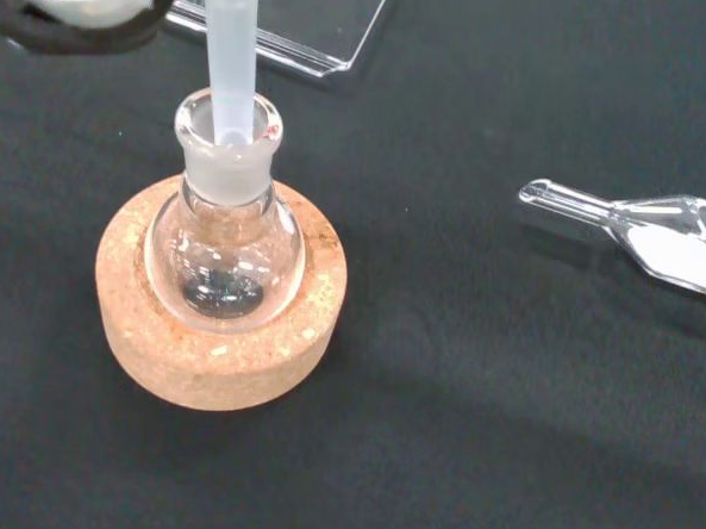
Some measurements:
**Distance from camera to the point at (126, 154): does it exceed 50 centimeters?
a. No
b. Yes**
a

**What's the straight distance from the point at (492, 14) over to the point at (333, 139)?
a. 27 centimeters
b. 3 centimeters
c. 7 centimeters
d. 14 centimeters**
d

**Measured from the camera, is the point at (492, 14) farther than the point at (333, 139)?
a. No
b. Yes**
b

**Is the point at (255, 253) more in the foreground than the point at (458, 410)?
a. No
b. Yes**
b

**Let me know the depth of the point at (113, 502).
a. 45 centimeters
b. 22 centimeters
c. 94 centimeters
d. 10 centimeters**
b

